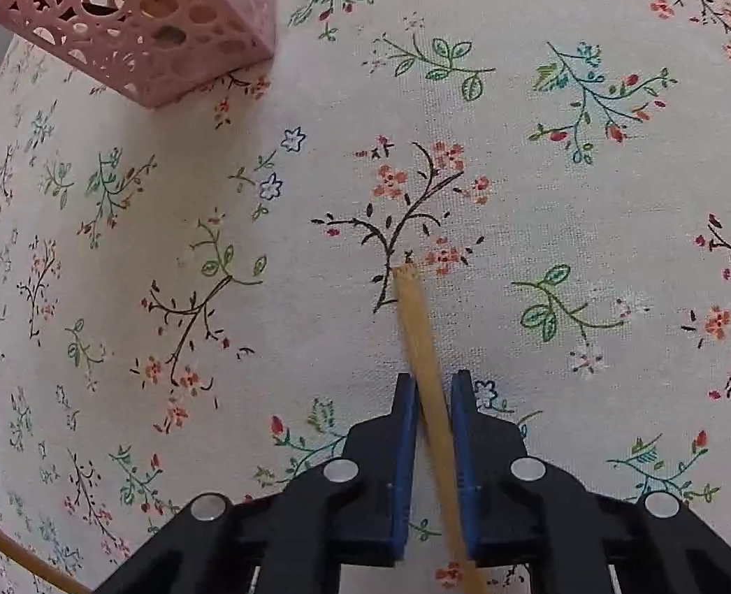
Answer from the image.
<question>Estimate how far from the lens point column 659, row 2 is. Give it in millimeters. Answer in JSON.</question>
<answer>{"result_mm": 105}</answer>
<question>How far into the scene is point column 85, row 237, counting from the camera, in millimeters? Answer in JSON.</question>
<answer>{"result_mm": 173}</answer>
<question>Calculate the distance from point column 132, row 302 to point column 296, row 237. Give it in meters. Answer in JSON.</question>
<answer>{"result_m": 0.081}</answer>
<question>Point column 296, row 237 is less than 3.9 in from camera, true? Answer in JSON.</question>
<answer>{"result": false}</answer>
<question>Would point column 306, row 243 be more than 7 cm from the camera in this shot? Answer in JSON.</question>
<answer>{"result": true}</answer>
